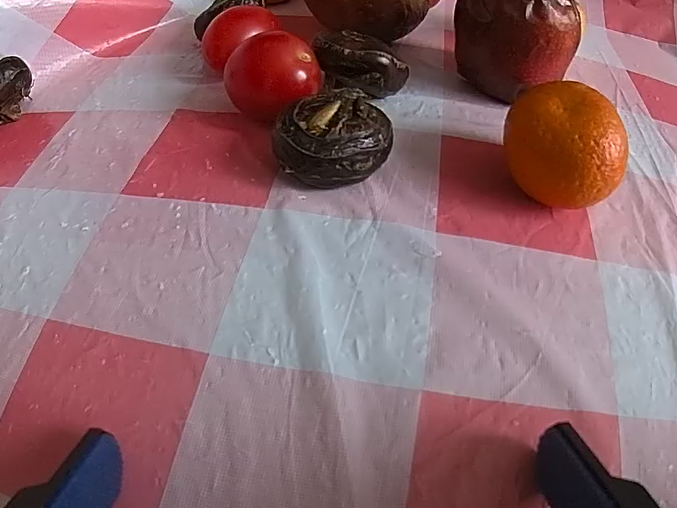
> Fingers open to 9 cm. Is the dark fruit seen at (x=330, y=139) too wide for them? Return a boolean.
false
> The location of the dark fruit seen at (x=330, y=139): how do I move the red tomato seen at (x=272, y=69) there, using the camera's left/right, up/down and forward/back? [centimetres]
right: 2.2, down: 3.3, back: 1.5
